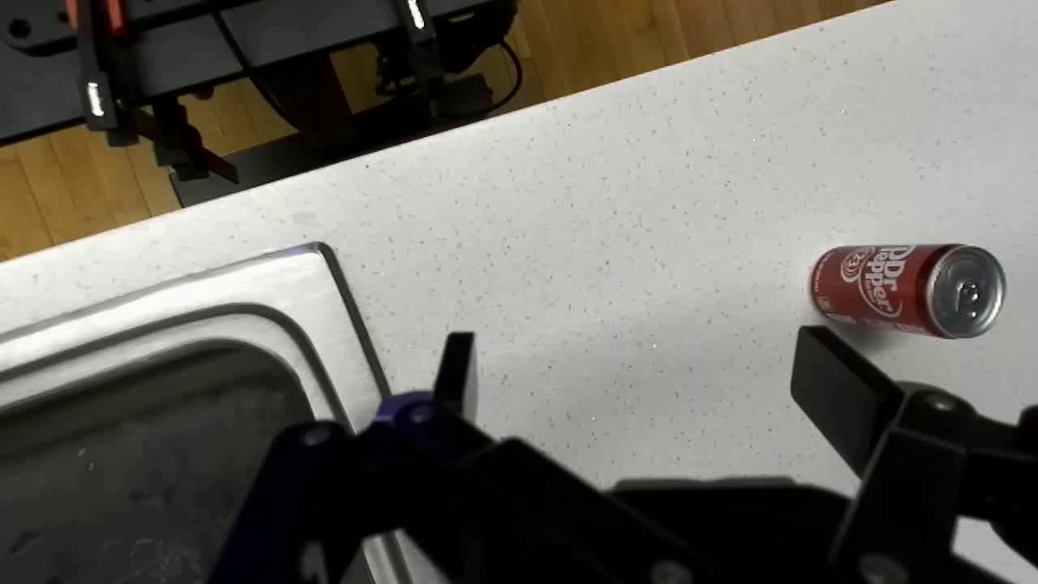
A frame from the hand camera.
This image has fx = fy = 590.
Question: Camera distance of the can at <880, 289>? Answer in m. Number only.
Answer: 0.386

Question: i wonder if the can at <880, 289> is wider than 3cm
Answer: Yep

